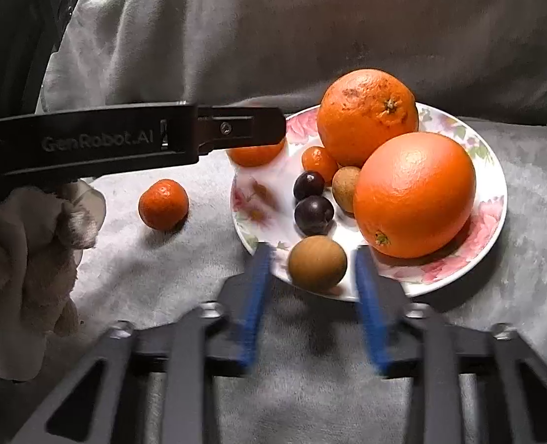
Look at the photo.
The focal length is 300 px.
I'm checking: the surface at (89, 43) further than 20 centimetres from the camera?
Yep.

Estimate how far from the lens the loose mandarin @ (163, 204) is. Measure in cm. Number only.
21.2

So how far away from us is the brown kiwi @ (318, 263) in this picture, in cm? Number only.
11.2

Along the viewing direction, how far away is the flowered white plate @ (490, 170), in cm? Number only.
15.6

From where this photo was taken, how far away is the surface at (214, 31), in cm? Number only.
25.1

